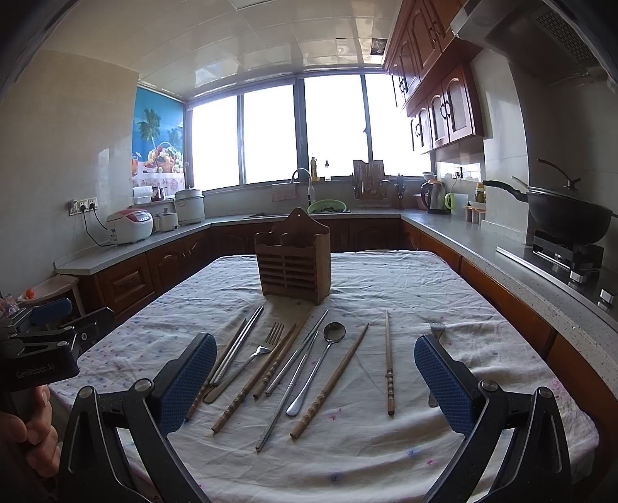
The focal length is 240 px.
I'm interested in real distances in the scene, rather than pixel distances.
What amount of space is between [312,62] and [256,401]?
2.613m

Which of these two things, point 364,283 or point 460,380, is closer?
point 460,380

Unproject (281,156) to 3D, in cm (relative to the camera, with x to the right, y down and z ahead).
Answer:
(-33.1, -112.2, 224.8)

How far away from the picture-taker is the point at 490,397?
0.053m

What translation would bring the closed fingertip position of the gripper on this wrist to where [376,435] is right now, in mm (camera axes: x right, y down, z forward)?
(60, 128, 54)

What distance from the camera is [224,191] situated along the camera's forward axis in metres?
2.255

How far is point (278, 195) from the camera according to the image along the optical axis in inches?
84.82

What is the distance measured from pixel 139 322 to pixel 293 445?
1.388ft

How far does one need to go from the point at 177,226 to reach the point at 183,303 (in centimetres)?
138.9

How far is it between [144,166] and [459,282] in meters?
2.424

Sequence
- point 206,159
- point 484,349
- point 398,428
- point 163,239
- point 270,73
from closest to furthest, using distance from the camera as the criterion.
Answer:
point 398,428 → point 484,349 → point 163,239 → point 270,73 → point 206,159

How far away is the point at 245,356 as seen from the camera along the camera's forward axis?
32.2 centimetres

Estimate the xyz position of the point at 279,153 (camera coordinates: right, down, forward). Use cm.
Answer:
(-36.0, -115.4, 224.4)

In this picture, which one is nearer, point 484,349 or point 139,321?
point 484,349

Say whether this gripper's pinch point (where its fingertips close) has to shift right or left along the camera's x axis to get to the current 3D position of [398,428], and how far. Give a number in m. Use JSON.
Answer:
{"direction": "right", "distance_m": 0.082}

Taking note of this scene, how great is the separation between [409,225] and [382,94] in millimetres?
1611

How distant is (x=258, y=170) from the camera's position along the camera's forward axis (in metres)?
2.327

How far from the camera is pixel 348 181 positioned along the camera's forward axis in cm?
203.2

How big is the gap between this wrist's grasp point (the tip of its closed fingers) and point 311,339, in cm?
24.3

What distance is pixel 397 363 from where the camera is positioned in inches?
11.30

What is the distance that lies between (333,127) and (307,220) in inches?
80.58

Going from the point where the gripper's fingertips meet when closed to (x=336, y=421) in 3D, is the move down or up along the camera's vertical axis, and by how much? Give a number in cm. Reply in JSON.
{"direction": "down", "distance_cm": 12.4}

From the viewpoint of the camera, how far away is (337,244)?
166.1 centimetres

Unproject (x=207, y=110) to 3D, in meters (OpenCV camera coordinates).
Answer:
(-1.236, -1.802, 2.143)

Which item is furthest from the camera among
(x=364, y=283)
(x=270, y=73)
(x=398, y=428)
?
(x=270, y=73)

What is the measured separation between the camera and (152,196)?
1.686 meters
